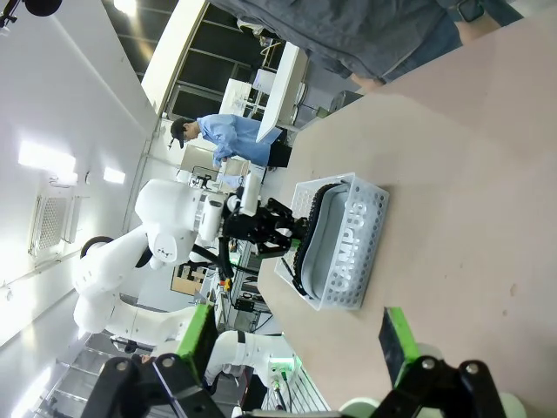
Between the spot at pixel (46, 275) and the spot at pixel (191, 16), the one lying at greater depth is the spot at pixel (191, 16).
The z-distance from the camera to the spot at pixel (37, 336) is 2.5 m.
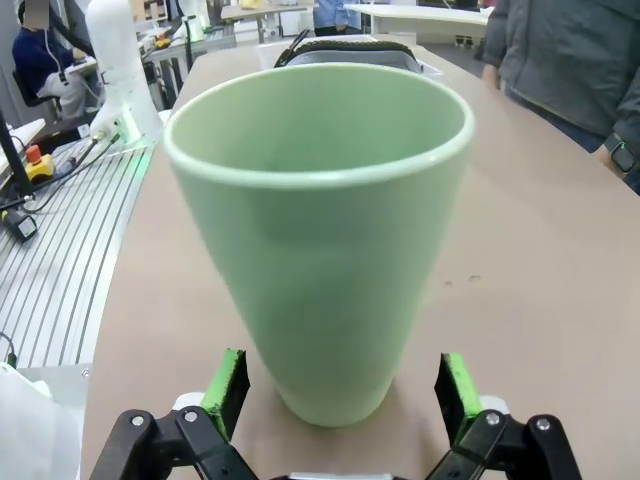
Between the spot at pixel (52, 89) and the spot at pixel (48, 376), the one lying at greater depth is the spot at pixel (52, 89).
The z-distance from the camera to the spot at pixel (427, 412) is 0.2 m.
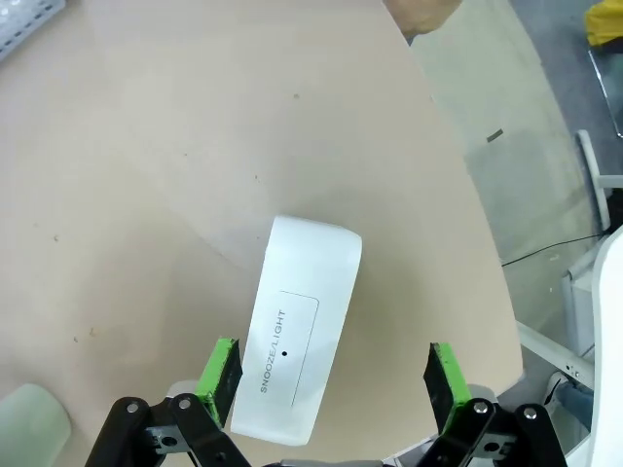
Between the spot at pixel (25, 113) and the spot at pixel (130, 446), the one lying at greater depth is the spot at pixel (25, 113).
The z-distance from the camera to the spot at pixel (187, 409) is 0.1 m.
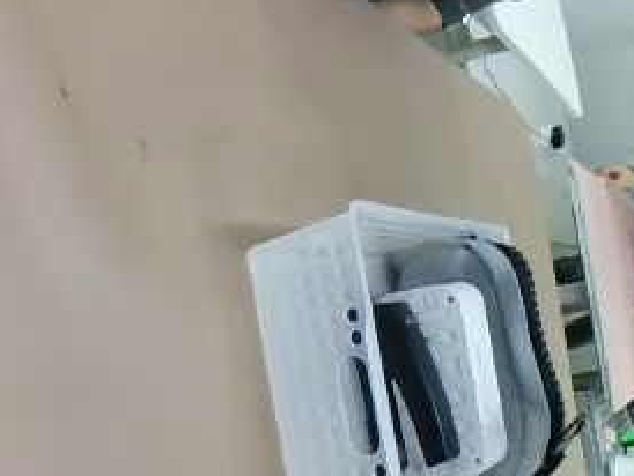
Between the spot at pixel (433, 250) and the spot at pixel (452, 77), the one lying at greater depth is the spot at pixel (452, 77).
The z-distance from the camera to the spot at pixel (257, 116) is 0.5 m.
